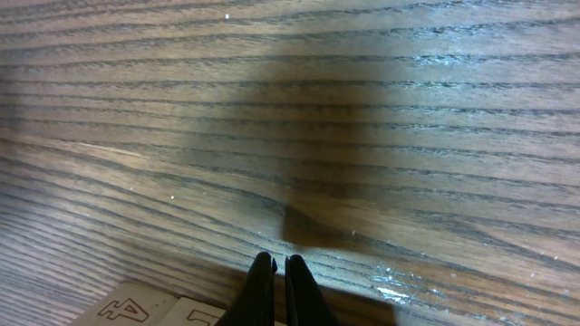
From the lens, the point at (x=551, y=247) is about 9.1 cm away.
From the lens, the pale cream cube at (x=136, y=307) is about 11.8 cm away.
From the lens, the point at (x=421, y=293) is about 10.3 cm away.
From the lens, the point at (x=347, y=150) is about 9.9 cm away.
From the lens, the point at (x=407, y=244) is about 10.1 cm away.
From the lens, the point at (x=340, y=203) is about 10.3 cm away.
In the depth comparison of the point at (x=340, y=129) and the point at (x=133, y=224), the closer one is the point at (x=340, y=129).
